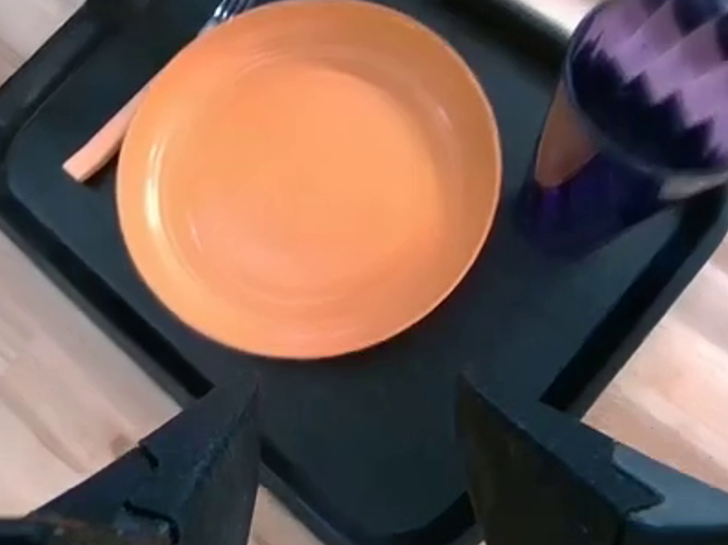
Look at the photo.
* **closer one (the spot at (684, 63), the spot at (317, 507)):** The spot at (684, 63)
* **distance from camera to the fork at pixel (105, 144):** 423 mm
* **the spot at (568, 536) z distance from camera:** 70 mm
